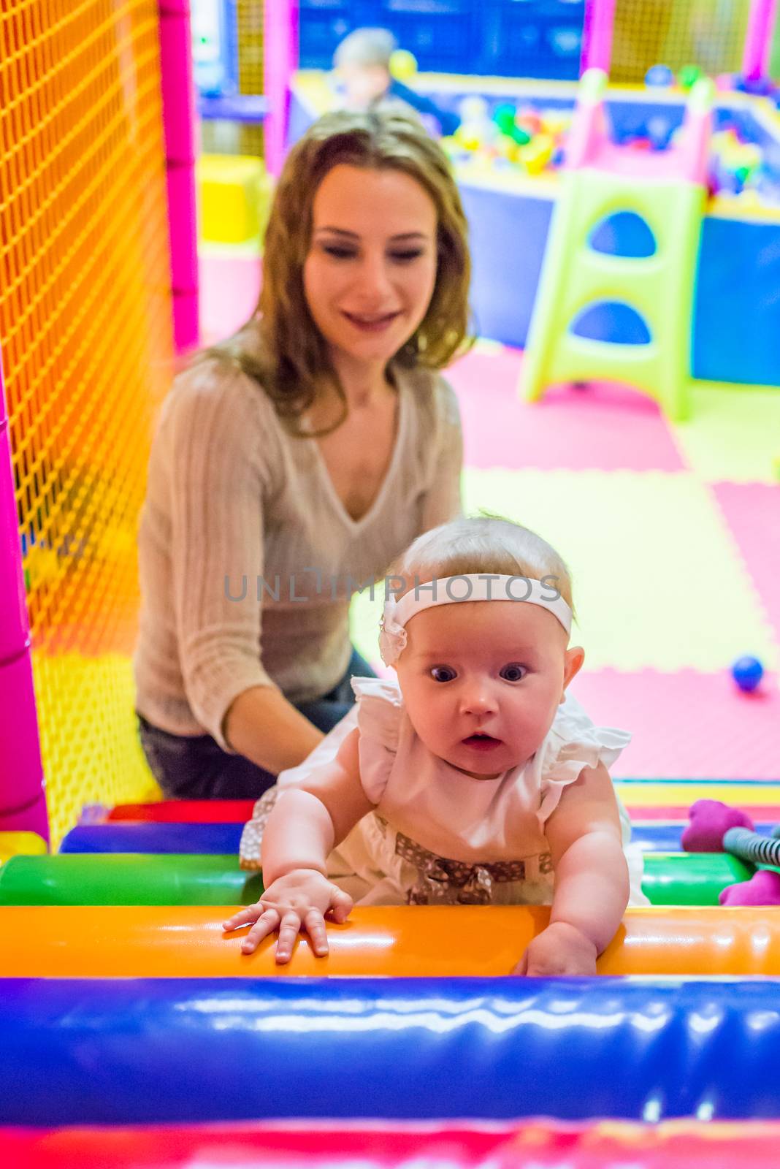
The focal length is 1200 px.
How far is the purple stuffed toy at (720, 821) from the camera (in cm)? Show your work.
Endpoints: (685, 829), (753, 828)
True size ~ 7.4 cm
Apparent size = sqrt((753 - 685)**2 + (829 - 828)**2) = 68 px
Distance from the camera = focal length * true size / apparent size = 1200 * 7.4 / 68 = 130.6 cm
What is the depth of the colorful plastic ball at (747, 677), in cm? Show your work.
Endpoints: (747, 654), (747, 694)
True size ~ 8.1 cm
Apparent size = 694 - 654 = 40 px
Distance from the camera = focal length * true size / apparent size = 1200 * 8.1 / 40 = 243.0 cm
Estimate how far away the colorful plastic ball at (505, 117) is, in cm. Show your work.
Endpoints: (507, 102), (507, 136)
True size ~ 13.4 cm
Apparent size = 136 - 102 = 34 px
Distance from the camera = focal length * true size / apparent size = 1200 * 13.4 / 34 = 472.9 cm
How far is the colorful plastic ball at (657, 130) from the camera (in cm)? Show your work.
Endpoints: (659, 115), (659, 150)
True size ~ 14.6 cm
Apparent size = 150 - 115 = 35 px
Distance from the camera = focal length * true size / apparent size = 1200 * 14.6 / 35 = 500.6 cm
